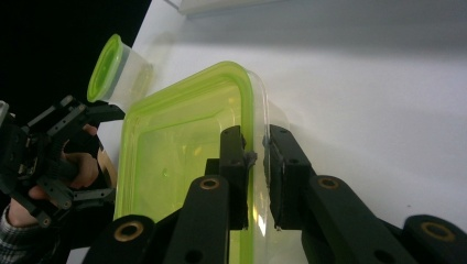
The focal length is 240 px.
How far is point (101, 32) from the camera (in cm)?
101.2
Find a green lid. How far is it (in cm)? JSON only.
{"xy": [106, 68], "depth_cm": 34.7}
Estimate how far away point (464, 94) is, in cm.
10.1
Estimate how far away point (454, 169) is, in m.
0.097
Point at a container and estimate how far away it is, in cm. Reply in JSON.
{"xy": [122, 75], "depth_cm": 32.8}
